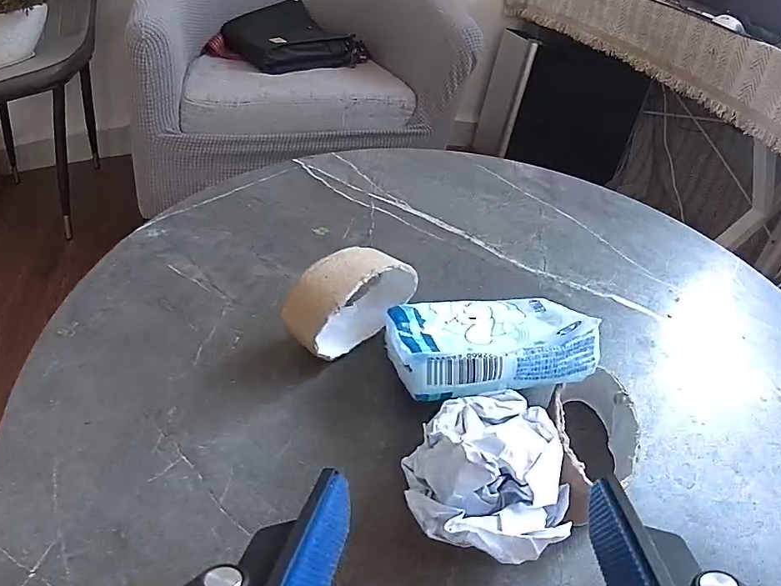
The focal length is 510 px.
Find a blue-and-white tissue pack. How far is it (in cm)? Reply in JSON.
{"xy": [491, 350], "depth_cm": 17.4}
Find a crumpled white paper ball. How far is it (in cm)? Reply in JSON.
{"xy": [487, 482], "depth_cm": 13.9}
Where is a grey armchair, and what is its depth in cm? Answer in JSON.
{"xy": [290, 101], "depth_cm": 84.4}
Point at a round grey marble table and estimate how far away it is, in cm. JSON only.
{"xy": [220, 401], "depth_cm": 17.0}
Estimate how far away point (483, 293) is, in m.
0.250
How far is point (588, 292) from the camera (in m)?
0.274
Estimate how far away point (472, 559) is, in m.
0.151
